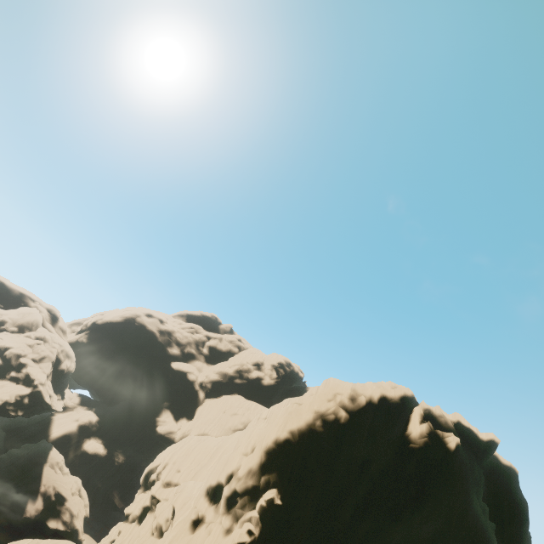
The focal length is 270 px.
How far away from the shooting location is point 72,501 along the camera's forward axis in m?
51.1

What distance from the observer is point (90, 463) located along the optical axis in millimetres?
71750

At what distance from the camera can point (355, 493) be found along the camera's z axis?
845 inches

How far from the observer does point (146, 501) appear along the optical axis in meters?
35.2

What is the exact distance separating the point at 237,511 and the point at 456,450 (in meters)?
18.6

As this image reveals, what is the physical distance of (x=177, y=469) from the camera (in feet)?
120

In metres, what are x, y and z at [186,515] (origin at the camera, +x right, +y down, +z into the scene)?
(-7.92, 22.56, 25.20)

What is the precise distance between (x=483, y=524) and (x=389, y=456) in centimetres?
903

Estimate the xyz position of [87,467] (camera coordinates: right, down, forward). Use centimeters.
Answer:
(-4791, 5079, 7081)

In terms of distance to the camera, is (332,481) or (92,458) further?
(92,458)

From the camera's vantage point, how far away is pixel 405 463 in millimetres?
21219

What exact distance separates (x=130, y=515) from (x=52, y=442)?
4817 centimetres

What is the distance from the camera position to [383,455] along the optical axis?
2320 cm

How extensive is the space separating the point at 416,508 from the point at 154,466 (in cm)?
3740

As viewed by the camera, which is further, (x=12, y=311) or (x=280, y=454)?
(x=12, y=311)

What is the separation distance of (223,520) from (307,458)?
28.1 feet

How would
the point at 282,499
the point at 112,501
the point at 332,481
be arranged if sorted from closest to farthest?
1. the point at 282,499
2. the point at 332,481
3. the point at 112,501

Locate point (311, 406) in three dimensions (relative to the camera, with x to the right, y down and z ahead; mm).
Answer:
(3644, 12422, 25078)

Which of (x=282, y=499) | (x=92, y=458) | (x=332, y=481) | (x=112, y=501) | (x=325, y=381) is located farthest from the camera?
(x=92, y=458)

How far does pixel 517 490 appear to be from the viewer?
30.2 metres

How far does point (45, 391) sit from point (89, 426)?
30.5 m

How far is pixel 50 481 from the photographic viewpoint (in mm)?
49000

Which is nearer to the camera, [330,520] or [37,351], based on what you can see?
[330,520]
